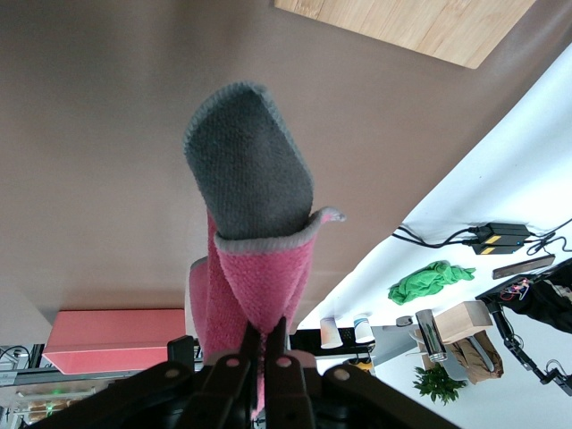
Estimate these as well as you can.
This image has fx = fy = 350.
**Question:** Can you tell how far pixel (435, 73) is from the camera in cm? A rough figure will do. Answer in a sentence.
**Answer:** Pixel (435, 73) sits 39 cm from the camera.

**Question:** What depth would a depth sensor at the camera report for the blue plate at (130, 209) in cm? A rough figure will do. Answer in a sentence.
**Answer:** This photo doesn't show any blue plate.

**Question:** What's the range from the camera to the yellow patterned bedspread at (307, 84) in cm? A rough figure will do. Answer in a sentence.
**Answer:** I can't answer that: there isn't a yellow patterned bedspread in the photo.

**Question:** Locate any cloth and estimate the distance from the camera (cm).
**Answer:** (255, 269), 14 cm

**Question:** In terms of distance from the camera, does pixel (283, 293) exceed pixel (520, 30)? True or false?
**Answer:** false

